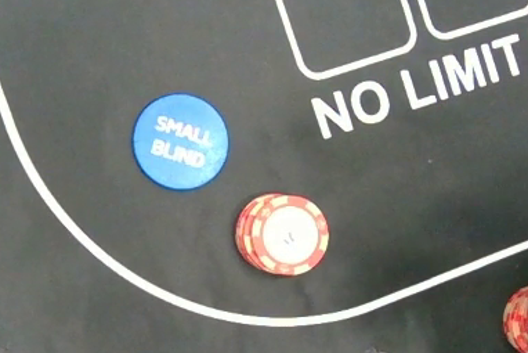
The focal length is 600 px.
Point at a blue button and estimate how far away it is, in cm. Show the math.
Pixel: (181, 136)
Edge pixels: (180, 94), (180, 190)
Span in the image = 190 − 94 = 96 px
Physical span ≈ 4.9 cm
Distance = focal length × physical span / span in the image = 600 × 4.9 / 96 = 30.6 cm
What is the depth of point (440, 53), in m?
0.329
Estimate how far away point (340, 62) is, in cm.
32.0
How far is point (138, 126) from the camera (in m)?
0.299
